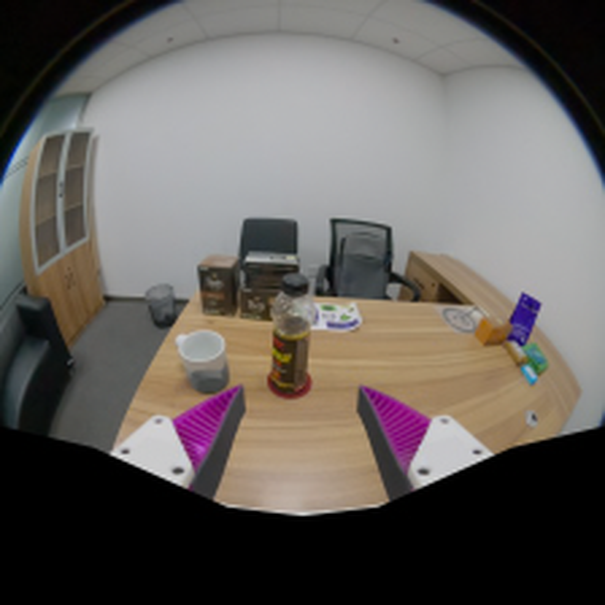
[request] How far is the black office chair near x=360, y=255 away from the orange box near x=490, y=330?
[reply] ~89 cm
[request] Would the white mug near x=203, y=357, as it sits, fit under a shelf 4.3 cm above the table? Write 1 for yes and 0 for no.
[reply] 0
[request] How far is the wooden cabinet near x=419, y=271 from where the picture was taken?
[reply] ~140 cm
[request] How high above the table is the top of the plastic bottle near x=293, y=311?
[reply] ~23 cm
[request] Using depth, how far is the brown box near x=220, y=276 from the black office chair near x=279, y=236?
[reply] ~100 cm
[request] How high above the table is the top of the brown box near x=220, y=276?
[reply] ~15 cm
